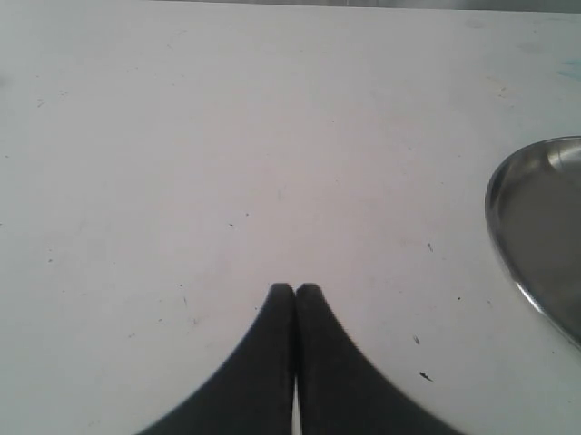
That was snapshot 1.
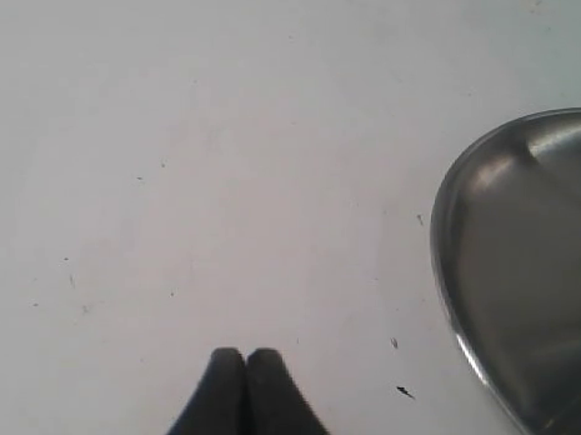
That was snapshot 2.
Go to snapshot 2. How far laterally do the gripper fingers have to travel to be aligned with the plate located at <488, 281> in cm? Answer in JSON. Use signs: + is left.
{"left_cm": -11.1}

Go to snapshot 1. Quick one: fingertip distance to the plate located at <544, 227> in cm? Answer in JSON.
{"estimate_cm": 27.5}

